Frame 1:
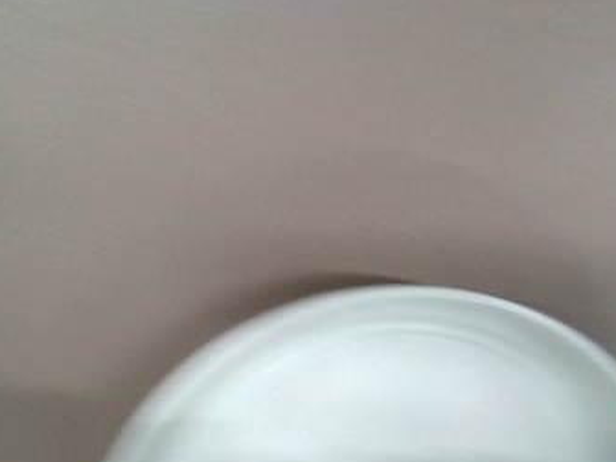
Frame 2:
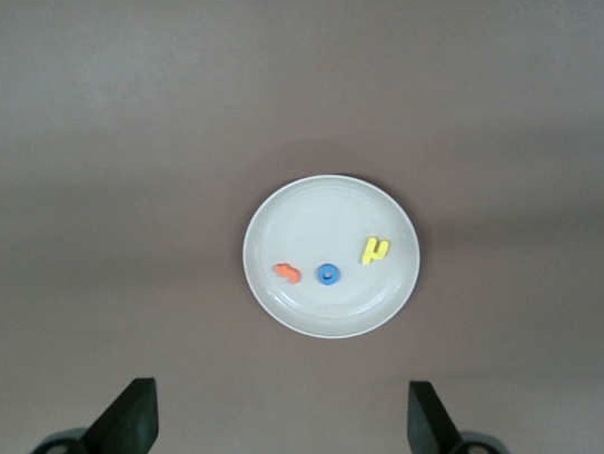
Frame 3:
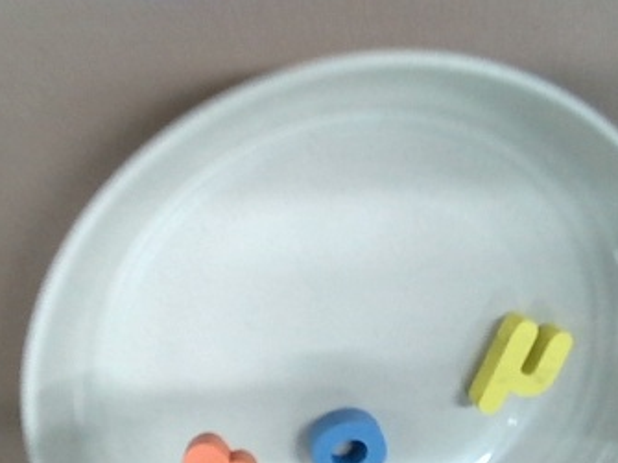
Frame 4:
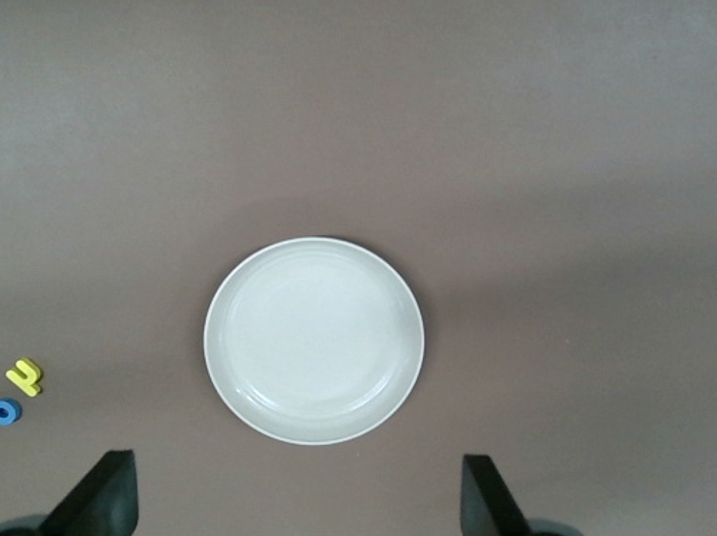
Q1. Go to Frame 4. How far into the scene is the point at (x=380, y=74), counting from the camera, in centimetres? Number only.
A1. 47.3

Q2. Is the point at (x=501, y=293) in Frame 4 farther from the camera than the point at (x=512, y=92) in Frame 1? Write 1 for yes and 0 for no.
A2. 1

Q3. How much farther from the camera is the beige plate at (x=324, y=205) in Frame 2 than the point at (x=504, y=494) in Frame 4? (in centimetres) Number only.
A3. 36.0

